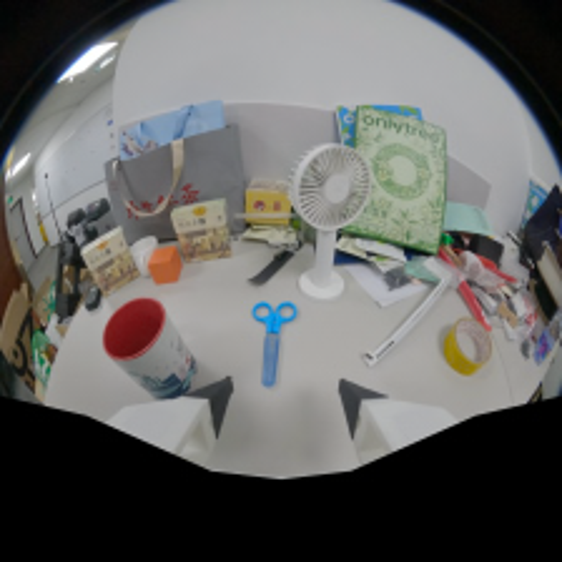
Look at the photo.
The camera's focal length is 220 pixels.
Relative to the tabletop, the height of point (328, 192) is 157 mm.
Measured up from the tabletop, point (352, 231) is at 36 mm.
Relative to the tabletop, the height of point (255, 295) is 0 mm.
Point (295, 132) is 218 mm above the tabletop.
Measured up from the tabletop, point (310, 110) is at 275 mm.
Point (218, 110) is 286 mm above the tabletop.
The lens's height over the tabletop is 230 mm.
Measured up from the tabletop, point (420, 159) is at 202 mm.
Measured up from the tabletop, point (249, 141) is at 201 mm.
